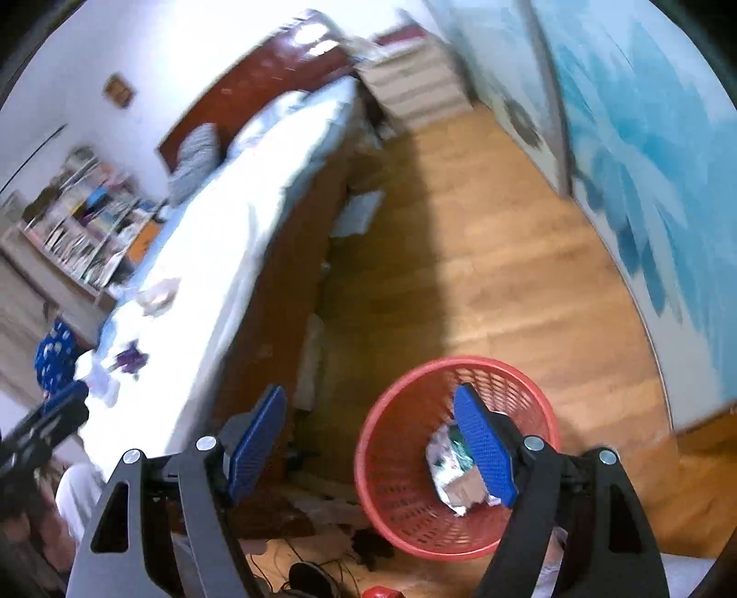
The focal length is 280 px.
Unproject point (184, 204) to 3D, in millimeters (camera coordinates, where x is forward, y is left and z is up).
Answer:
(1462, 1204, 736)

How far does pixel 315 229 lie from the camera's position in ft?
1.778

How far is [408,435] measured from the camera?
439mm

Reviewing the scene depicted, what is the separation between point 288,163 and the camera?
48.0 centimetres

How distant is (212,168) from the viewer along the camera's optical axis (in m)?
1.556

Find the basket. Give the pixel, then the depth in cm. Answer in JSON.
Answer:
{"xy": [392, 482], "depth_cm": 38.1}

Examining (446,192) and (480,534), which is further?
(446,192)

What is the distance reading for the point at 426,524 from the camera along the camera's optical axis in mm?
335

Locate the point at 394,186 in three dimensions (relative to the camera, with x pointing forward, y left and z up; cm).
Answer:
(112.7, -10.7, 56.1)

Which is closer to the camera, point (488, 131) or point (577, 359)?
point (577, 359)

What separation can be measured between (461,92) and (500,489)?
1812mm

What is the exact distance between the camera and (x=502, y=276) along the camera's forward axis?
0.668 metres

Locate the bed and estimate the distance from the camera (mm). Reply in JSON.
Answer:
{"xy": [221, 239], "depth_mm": 354}

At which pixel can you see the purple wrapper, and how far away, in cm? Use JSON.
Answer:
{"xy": [131, 358], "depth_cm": 25.1}

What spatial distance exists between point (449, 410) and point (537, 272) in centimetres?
42.4

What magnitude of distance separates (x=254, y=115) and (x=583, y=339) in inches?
83.08

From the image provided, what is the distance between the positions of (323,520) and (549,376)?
1.649ft

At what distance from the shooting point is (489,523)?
316 millimetres

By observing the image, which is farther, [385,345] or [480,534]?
[385,345]

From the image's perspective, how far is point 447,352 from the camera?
0.646 metres
